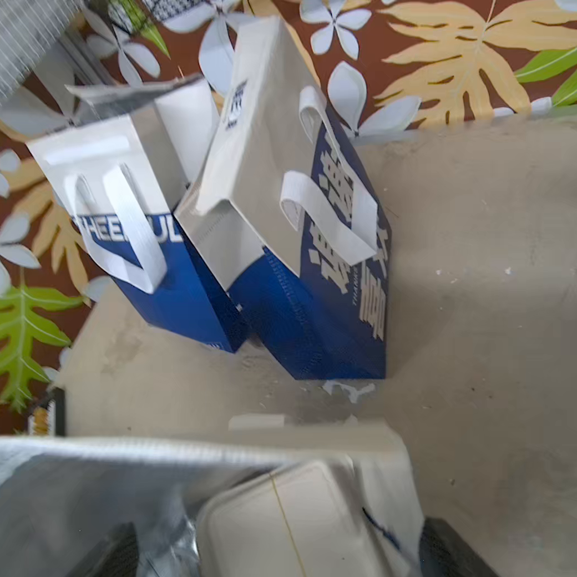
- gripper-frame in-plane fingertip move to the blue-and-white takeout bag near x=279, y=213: right: 0.1 cm, then up: 3.9 cm
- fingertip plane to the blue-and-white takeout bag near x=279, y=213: 21.0 cm
